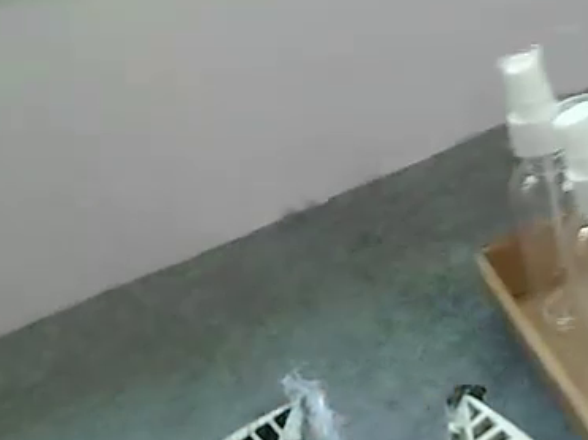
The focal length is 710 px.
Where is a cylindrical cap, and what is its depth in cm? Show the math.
Position in the image: (530, 95)
Edge pixels: (522, 53), (539, 156)
Apparent size = sqrt((539 - 522)**2 + (156 - 53)**2) = 104 px
Actual size ~ 4.4 cm
Distance = focal length * actual size / apparent size = 710 * 4.4 / 104 = 30.0 cm
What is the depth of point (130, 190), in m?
0.51
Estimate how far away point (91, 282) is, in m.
0.54
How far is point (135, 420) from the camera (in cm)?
42.3
